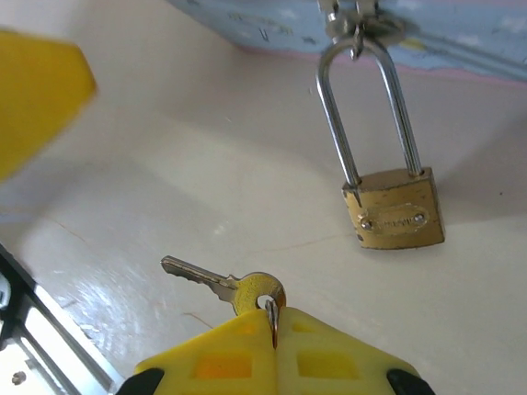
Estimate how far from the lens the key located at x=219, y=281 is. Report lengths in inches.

roughly 3.8 inches

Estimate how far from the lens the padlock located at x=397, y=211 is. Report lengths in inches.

roughly 4.7 inches

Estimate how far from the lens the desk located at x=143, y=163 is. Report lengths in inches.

roughly 8.3 inches

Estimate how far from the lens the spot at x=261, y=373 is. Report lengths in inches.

roughly 2.4 inches

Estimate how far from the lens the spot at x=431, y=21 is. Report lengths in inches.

roughly 3.4 inches

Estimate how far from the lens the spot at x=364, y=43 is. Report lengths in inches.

roughly 4.0 inches

